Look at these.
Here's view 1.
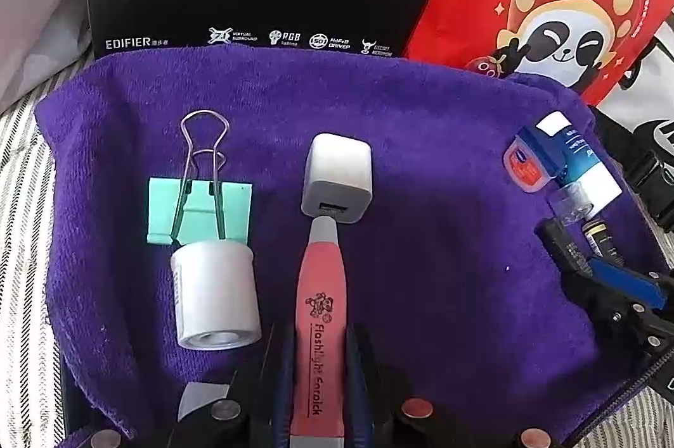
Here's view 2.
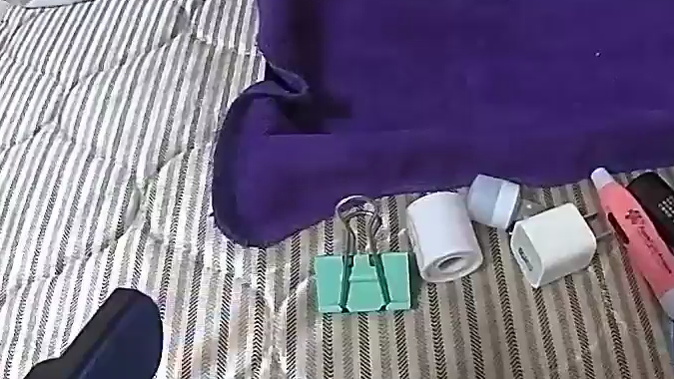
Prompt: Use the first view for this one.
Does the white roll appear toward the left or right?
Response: Left.

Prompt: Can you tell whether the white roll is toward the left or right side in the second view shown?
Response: Right.

